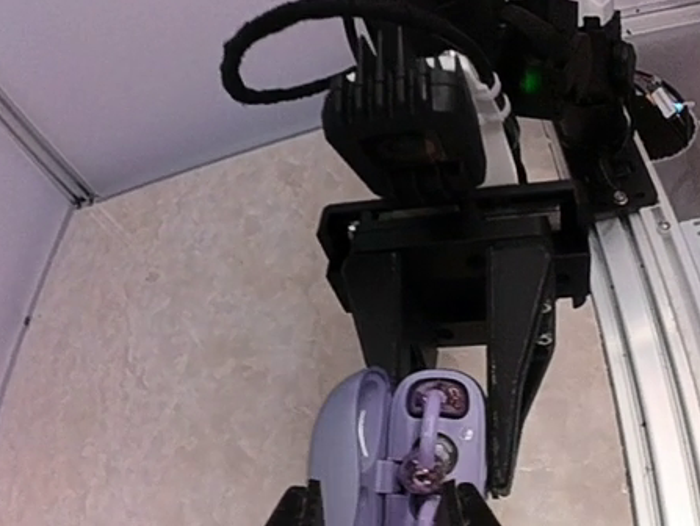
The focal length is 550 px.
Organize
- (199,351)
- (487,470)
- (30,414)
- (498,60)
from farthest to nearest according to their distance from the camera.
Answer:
(30,414), (199,351), (498,60), (487,470)

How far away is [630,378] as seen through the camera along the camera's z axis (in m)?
0.358

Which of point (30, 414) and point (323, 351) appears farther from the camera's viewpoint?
point (30, 414)

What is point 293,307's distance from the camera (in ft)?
1.711

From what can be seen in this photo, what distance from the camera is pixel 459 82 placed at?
12.2cm

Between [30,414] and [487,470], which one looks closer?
[487,470]

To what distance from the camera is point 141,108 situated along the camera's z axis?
0.754 m

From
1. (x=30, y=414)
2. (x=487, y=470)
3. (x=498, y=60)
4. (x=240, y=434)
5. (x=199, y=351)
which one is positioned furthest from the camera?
(x=30, y=414)

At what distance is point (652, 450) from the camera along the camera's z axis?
32.2cm

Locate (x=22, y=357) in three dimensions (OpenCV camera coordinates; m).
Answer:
(-0.445, 0.133, 0.657)

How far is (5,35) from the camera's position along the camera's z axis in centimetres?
63.8

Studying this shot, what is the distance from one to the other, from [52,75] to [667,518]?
87.8cm

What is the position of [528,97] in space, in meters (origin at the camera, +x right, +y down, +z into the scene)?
(0.096, -0.088, 0.277)

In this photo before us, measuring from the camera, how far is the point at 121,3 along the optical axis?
616 millimetres

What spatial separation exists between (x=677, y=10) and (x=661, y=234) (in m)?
0.356

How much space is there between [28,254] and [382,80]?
816 mm

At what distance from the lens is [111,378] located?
1.850 feet

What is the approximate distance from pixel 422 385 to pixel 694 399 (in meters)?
0.284

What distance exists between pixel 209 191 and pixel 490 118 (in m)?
0.574

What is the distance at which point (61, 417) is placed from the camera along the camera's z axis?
56.1 cm

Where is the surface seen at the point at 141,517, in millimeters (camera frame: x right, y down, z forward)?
(-191, 233, 446)

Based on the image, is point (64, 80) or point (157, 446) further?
point (64, 80)

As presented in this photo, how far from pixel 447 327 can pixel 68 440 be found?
50.2 centimetres
